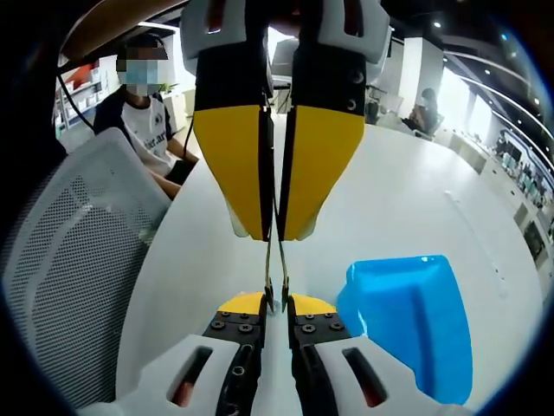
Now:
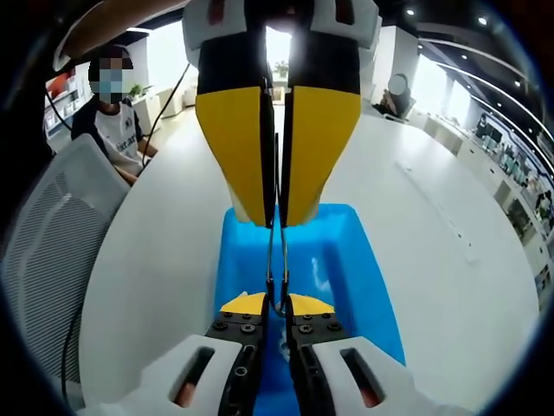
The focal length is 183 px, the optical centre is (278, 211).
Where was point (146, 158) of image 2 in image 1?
[175, 158]
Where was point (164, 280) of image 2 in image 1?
hidden
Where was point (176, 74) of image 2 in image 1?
hidden
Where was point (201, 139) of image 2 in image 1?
hidden
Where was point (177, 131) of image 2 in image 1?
hidden
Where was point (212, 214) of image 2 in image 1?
[296, 252]
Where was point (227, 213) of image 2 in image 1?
[350, 269]
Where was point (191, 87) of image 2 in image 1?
hidden
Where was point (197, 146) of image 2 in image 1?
hidden
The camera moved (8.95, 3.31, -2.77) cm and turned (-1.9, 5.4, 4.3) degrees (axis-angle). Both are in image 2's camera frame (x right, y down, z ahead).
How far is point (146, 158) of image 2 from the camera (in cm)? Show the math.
Same point in image 1: (175, 158)
Lens distortion: too large to triangulate
Depth by eye ≈ 74.3 cm
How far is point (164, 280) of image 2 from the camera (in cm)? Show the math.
Same point in image 1: hidden, so can't triangulate
Depth by eye ≈ 15.7 cm
